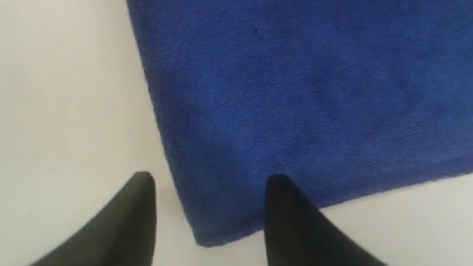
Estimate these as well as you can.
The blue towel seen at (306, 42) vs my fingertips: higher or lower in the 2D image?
higher
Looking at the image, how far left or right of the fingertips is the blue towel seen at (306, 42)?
right by 33 millimetres
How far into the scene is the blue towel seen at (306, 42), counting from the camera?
135 millimetres
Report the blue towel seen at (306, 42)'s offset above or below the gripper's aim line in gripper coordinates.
up by 41 millimetres
